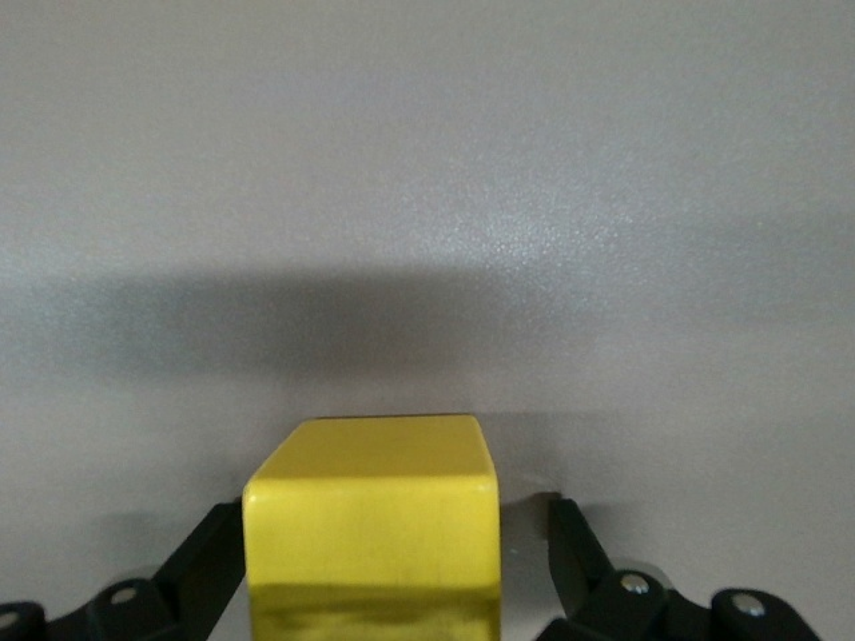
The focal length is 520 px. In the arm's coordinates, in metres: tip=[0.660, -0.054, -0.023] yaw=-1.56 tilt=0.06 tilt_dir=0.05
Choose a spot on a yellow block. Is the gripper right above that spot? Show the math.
Yellow block: pixel (372, 526)
Where the gripper would land: (396, 510)
Error right in the image ≈ -0.001 m
Error up in the image ≈ 0.023 m, ignoring height (the point only appears below the landing spot because of the viewpoint)
Image right, in the arm's axes = (cos(yaw), sin(yaw)) = (cos(-1.56), sin(-1.56)) = (0.011, -1.000)
Image up, in the arm's axes = (-sin(yaw), cos(yaw)) = (1.000, 0.011)
Move = error right × image right + error up × image up = -0.001 × (0.011, -1.000) + 0.023 × (1.000, 0.011) = (0.023, 0.001) m
New position = tip + move = (0.660, -0.054) + (0.023, 0.001) = (0.683, -0.053) m
Length of the move = √(0.023² + 0.001²) = 0.023 m
Lined up (within 0.02 m)? 0.023 ≥ 0.02, so no
